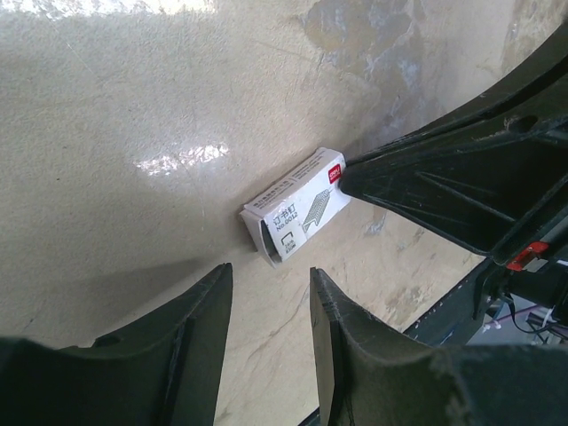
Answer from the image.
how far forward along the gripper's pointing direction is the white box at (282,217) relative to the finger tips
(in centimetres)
The white box at (282,217) is 2.3 cm ahead.

